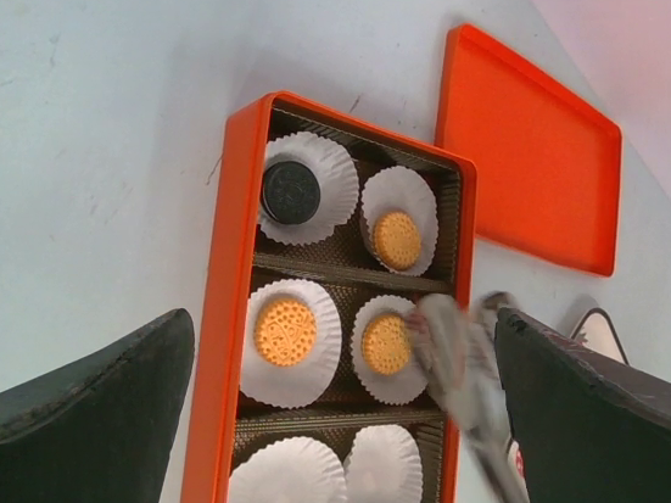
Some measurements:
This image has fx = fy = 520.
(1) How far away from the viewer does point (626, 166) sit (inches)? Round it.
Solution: 28 in.
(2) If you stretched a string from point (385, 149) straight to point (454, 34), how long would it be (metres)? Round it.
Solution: 0.18 m.
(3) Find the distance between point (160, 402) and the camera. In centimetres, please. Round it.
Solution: 12 cm.
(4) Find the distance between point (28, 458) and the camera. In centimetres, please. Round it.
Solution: 7 cm.
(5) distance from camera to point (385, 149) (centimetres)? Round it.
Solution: 40 cm.
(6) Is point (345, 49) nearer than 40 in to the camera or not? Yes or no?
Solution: Yes.
